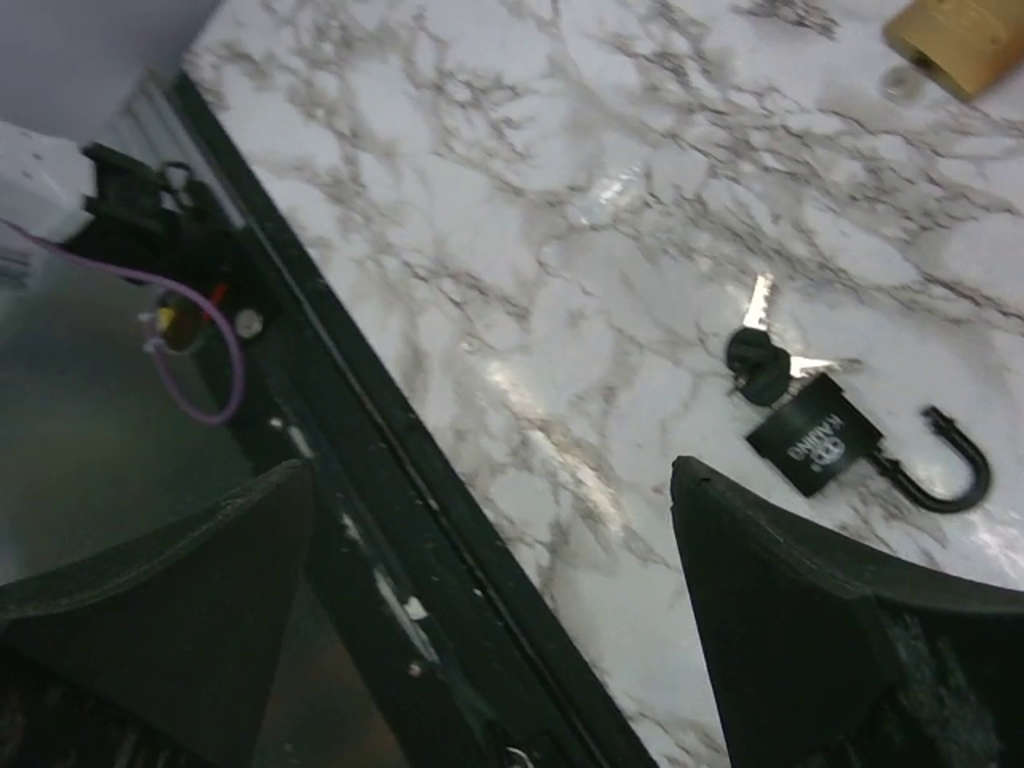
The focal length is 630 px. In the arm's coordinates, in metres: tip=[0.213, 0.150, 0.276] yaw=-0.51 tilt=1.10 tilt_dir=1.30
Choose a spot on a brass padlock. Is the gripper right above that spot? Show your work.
Brass padlock: at (965, 44)
Going straight down, the gripper lands at: (690, 486)
Gap right in the image ≈ 0.165 m
Gap up in the image ≈ 0.237 m
Image right, in the arm's axes = (cos(yaw), sin(yaw)) = (cos(-0.51), sin(-0.51)) = (0.873, -0.488)
Image up, in the arm's axes = (-sin(yaw), cos(yaw)) = (0.488, 0.873)
Move = gap right · image right + gap up · image up = 0.165 · (0.873, -0.488) + 0.237 · (0.488, 0.873) = (0.260, 0.126) m
New position = tip + move = (0.213, 0.150) + (0.260, 0.126) = (0.473, 0.276) m
Length of the move = √(0.260² + 0.126²) = 0.289 m
Lined up (within 0.02 m)? 0.289 ≥ 0.02, so no
